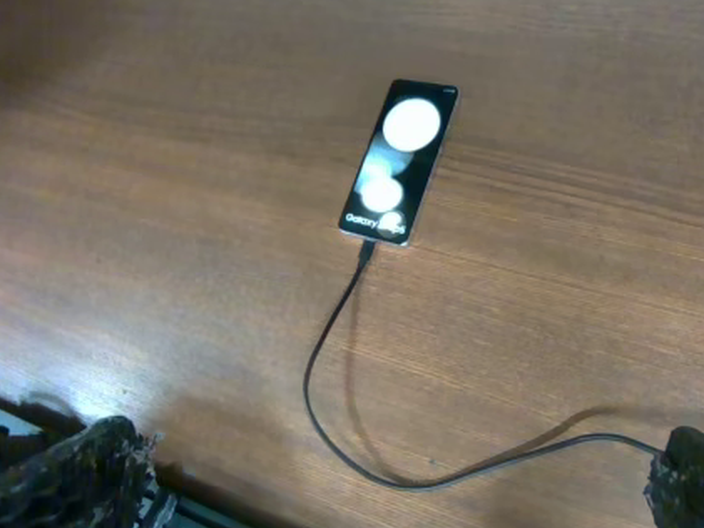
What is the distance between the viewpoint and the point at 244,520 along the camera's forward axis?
0.458 metres

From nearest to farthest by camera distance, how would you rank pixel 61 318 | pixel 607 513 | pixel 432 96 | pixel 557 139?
pixel 607 513
pixel 557 139
pixel 432 96
pixel 61 318

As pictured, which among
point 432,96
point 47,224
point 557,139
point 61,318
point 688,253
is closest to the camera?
point 688,253

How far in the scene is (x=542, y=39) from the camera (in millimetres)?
499

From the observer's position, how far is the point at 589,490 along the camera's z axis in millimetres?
375

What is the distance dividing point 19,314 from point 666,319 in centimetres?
63.0

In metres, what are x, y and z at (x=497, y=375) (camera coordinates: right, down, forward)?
(0.115, 0.088, 0.421)

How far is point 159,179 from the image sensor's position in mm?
606

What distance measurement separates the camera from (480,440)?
0.411 metres

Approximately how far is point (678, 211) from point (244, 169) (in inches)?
16.03

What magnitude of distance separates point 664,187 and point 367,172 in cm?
25.9

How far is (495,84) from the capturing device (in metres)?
0.501

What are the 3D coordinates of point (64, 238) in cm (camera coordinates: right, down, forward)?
(-31.3, -2.9, 62.6)

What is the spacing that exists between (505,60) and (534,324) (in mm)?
258

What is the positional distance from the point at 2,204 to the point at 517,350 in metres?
0.614

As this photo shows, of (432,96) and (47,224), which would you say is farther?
(47,224)

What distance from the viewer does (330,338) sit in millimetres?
480

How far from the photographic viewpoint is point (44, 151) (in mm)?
683

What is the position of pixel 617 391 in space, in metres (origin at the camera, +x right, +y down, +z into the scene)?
(0.198, 0.095, 0.387)

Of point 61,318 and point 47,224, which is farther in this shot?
point 47,224

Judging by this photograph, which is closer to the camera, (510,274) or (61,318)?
(510,274)

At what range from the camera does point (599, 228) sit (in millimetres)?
426

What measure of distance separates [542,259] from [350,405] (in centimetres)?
20.0
